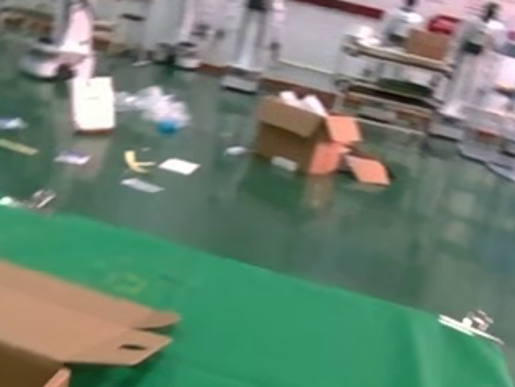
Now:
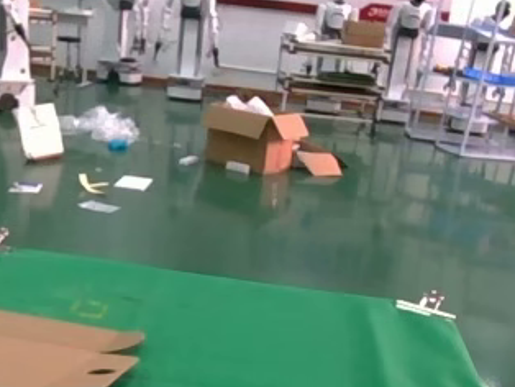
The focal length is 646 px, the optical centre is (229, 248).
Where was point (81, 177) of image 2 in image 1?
[127, 154]
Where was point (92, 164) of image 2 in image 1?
[140, 143]
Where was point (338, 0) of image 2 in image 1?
[406, 8]
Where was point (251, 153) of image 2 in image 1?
[299, 151]
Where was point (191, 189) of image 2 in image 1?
[233, 180]
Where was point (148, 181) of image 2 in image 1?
[193, 166]
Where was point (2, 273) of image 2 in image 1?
[42, 235]
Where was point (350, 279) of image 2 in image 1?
[383, 290]
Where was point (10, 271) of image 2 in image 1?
[51, 234]
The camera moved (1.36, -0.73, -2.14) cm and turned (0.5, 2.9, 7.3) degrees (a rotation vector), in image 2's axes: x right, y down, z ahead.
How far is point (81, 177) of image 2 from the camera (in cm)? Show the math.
In image 1: (127, 154)
Lens distortion: small
With the camera's turn undone = (127, 154) rotated by (-0.5, -2.9, -7.3) degrees = (83, 175)
Parallax in x = 83 - 81 = 2 px, too small to triangulate
Depth ≈ 390.2 cm
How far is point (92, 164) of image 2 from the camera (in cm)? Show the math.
In image 1: (140, 143)
Lens distortion: small
With the camera's turn undone = (140, 143) rotated by (-0.5, -2.9, -7.3) degrees = (94, 162)
Parallax in x = 94 - 92 = 2 px, too small to triangulate
Depth ≈ 415.3 cm
